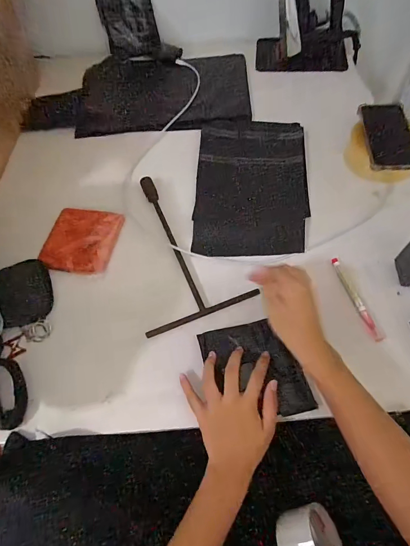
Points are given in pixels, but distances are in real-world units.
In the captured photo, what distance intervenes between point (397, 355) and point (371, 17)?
34.42 inches

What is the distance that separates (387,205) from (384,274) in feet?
0.473

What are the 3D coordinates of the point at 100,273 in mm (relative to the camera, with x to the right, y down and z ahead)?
(-170, 1, 530)

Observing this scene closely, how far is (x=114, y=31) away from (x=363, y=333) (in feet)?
2.895

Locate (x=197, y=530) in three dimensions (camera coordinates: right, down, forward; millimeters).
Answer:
(-8, 271, 343)

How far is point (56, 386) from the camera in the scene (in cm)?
44.8

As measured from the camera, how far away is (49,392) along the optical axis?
44.5 cm

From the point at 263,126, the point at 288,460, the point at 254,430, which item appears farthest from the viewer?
the point at 263,126

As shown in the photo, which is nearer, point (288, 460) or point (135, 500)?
point (135, 500)

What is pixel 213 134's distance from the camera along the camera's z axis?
2.186ft

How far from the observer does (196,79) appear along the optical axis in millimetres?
776

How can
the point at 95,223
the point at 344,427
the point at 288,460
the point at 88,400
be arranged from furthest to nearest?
the point at 95,223 → the point at 288,460 → the point at 88,400 → the point at 344,427

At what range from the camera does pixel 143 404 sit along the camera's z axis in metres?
0.432

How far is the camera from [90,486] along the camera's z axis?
409 millimetres

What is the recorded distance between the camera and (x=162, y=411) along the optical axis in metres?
0.427

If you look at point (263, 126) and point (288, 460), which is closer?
point (288, 460)

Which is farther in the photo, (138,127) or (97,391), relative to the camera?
(138,127)

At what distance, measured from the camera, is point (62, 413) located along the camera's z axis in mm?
433

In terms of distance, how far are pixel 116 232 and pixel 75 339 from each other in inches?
7.61

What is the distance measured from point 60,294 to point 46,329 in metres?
0.059

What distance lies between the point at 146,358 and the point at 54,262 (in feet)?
0.750

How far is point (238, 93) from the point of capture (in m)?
0.740

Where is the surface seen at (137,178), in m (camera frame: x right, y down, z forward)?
(-0.131, -0.184, 0.632)
